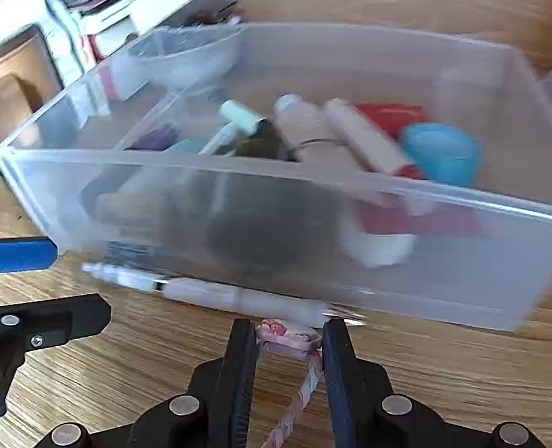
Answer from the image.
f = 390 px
more distant: the spot at [54, 295] or the spot at [112, 389]: spot at [54, 295]
the spot at [128, 415] camera depth (cm): 13.7
farther from camera (the spot at [162, 429] vs the spot at [42, 2]): spot at [42, 2]
the spot at [42, 2] to the spot at [162, 429] straight line (cm): 31.9
the spot at [249, 99] z-depth (cm): 28.1
the spot at [4, 379] camera range (cm): 9.1
